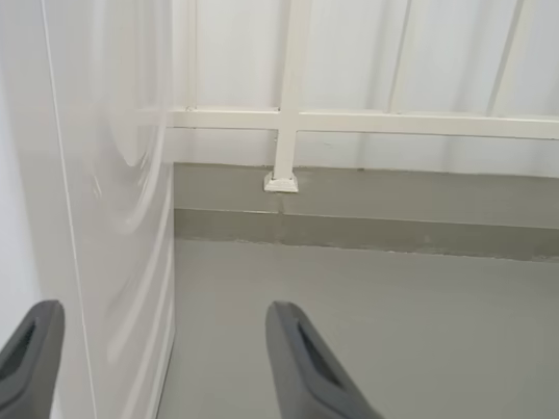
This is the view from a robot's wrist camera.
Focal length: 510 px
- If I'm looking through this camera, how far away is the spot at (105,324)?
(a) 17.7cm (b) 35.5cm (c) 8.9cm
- (b)
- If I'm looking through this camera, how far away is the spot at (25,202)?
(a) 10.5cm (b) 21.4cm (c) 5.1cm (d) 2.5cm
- (b)
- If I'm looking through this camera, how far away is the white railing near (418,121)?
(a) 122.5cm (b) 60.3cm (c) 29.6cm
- (a)
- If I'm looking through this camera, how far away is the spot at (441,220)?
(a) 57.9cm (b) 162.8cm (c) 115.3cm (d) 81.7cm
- (c)
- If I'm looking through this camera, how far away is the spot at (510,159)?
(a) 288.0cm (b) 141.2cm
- (b)
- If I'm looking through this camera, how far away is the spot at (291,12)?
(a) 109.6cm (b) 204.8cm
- (a)
